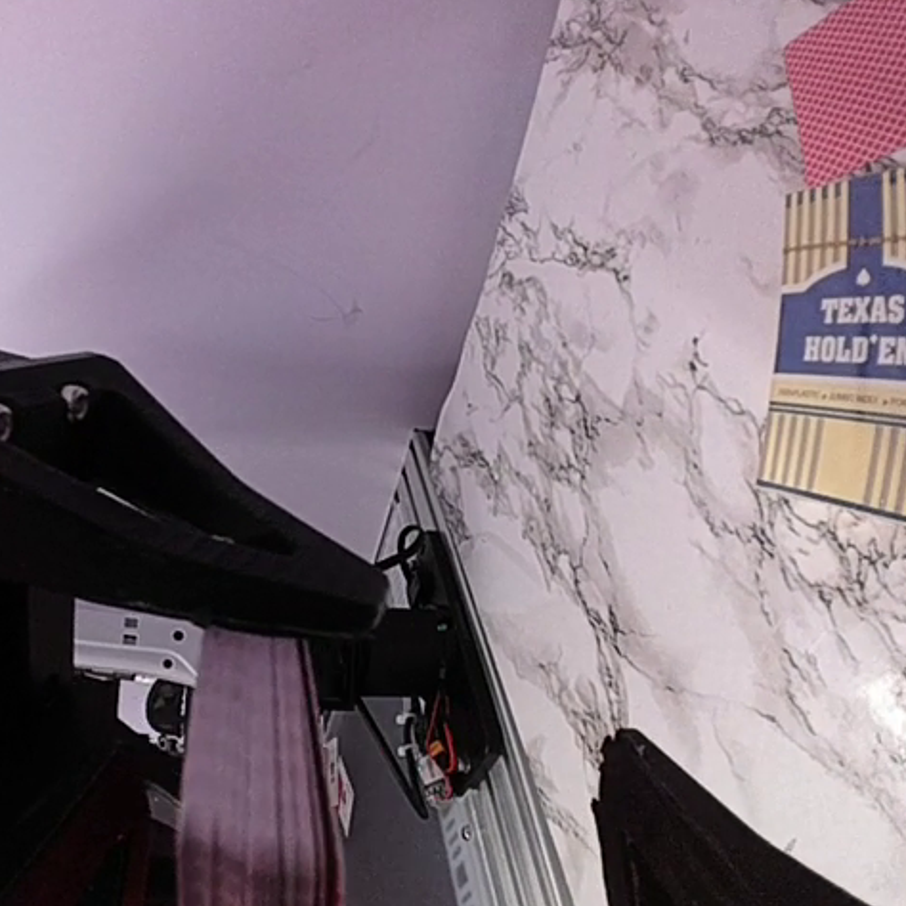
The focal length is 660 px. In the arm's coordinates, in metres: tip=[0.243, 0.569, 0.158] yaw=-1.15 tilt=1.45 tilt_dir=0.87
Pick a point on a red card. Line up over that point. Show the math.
Red card: at (857, 65)
Spot straight below the gripper: (375, 778)
Gap right in the image ≈ 0.102 m
Gap up in the image ≈ 0.168 m
Image right, in the arm's axes = (cos(yaw), sin(yaw)) = (cos(-1.15), sin(-1.15)) = (0.408, -0.913)
Image up, in the arm's axes = (-sin(yaw), cos(yaw)) = (0.913, 0.408)
Move = gap right × image right + gap up × image up = 0.102 × (0.408, -0.913) + 0.168 × (0.913, 0.408) = (0.195, -0.025) m
Goal = tip + move = (0.243, 0.569) + (0.195, -0.025) = (0.438, 0.544) m
Length of the move = √(0.195² + (-0.025)²) = 0.197 m
Lined up to begin with (within 0.02 m)? 0.197 ≥ 0.02, so no
